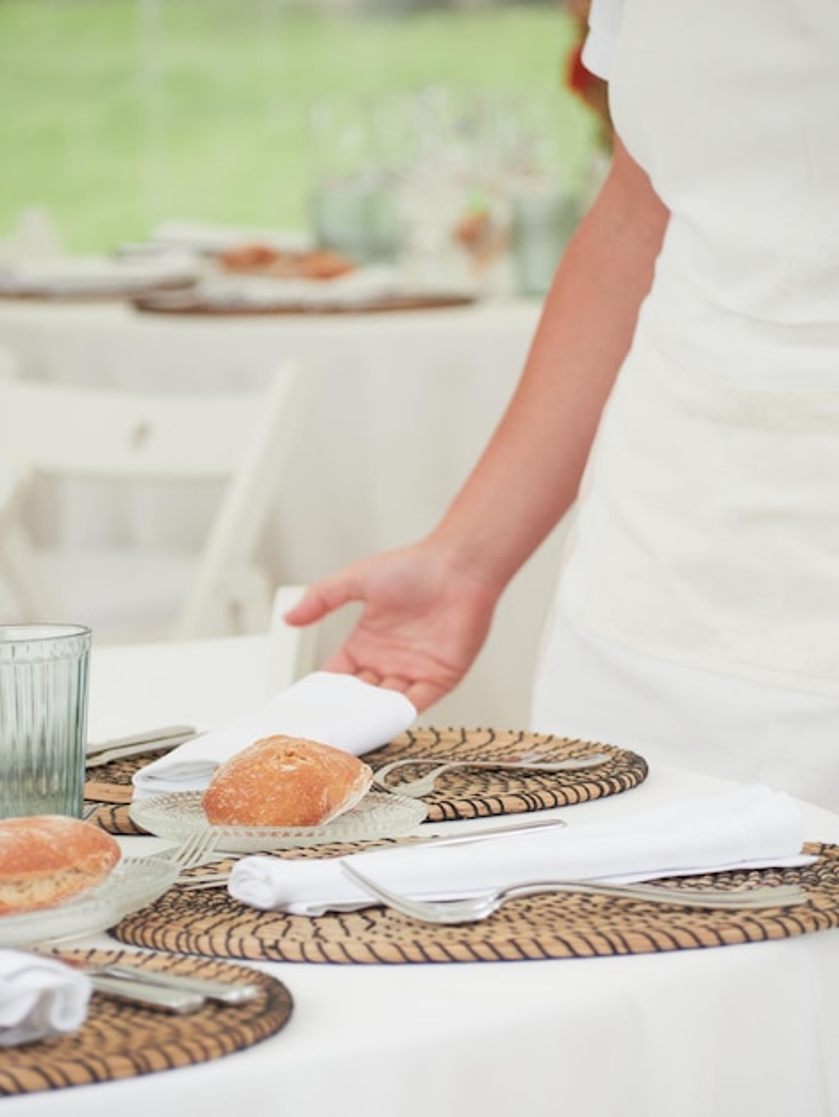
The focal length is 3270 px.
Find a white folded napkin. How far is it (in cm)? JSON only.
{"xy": [545, 855], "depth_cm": 159.1}
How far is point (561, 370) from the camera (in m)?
2.35
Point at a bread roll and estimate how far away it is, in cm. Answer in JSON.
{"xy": [284, 784], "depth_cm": 168.5}
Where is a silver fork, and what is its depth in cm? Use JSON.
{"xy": [573, 885], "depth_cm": 155.8}
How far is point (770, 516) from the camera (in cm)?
211.0
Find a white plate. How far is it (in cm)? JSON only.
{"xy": [281, 837], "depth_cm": 167.0}
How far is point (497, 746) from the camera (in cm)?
189.8
